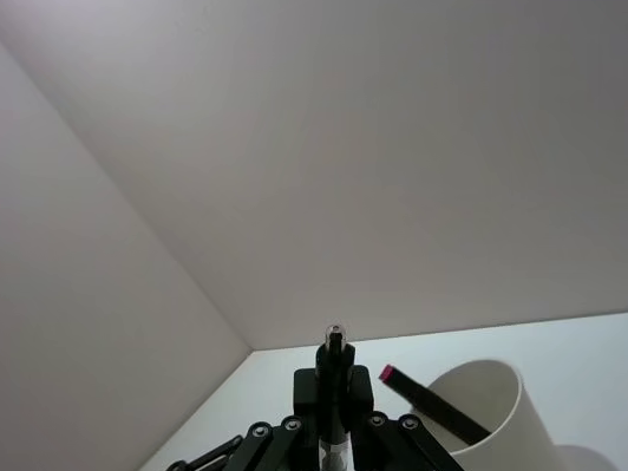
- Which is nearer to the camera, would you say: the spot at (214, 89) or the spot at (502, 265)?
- The spot at (502, 265)
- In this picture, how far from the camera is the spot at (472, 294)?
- About 56.4cm
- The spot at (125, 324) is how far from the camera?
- About 84.5cm
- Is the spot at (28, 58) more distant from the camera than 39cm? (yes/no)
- Yes
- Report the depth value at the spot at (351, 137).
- About 53.4cm
